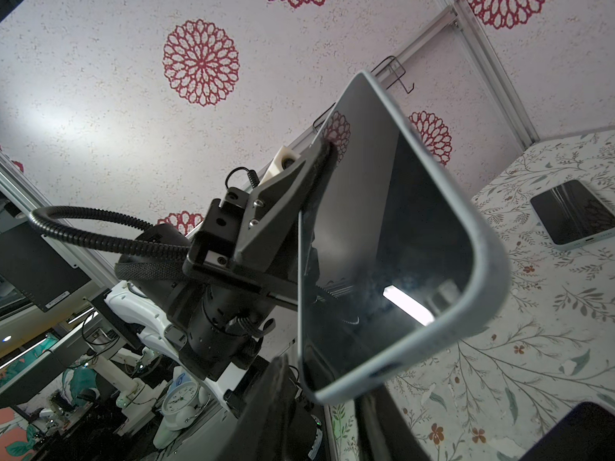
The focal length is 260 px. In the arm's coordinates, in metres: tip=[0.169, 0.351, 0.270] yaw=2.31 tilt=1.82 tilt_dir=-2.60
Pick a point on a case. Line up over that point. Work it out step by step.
Case: at (490, 272)
Where the gripper would land: (319, 371)
Offset right in the image ≈ 0.055 m
Offset up in the image ≈ -0.041 m, after correcting for the viewing angle (in raw pixels, the point is above the landing spot)
Image right, in the arm's axes = (cos(yaw), sin(yaw)) = (cos(2.31), sin(2.31)) = (-0.674, 0.739)
Image up, in the arm's axes = (-sin(yaw), cos(yaw)) = (-0.739, -0.674)
Move = offset right × image right + offset up × image up = 0.055 × (-0.674, 0.739) + (-0.041) × (-0.739, -0.674) = (-0.007, 0.068) m
Target = tip + move = (0.169, 0.351) + (-0.007, 0.068) = (0.162, 0.419) m
Distance to move = √((-0.007)² + 0.068²) = 0.068 m
Lined up already (within 0.02 m)? 0.068 ≥ 0.02, so no
